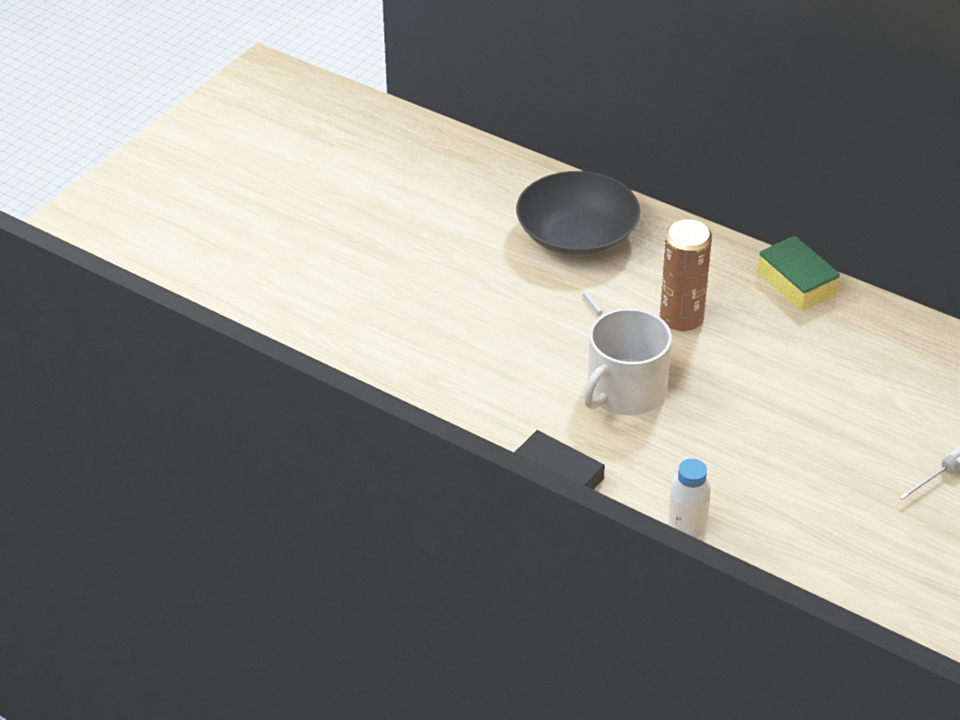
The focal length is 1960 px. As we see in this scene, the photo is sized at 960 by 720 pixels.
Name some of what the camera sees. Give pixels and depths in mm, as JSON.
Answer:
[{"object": "bottle", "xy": [690, 498], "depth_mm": 2037}, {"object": "bowl", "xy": [578, 212], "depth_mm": 2471}]

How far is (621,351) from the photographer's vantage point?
7.440ft

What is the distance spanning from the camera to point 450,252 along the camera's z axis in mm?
2423

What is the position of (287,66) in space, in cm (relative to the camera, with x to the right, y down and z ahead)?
(-26.7, -40.7, 271.4)

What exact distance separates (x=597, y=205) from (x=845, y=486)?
53.5 centimetres

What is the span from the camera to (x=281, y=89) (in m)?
2.675

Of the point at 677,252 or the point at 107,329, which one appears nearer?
the point at 107,329

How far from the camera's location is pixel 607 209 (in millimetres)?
2463

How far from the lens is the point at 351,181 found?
2.527m

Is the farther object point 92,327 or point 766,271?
point 766,271

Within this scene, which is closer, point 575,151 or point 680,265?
point 680,265

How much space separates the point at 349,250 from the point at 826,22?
704 mm

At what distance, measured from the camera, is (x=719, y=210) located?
2.880 metres

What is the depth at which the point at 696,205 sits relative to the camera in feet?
9.515

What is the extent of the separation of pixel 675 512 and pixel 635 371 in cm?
18.6

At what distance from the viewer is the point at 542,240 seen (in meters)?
2.374

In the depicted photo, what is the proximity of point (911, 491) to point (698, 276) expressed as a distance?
35.0 cm

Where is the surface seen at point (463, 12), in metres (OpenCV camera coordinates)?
(-0.025, -0.521, 2.938)
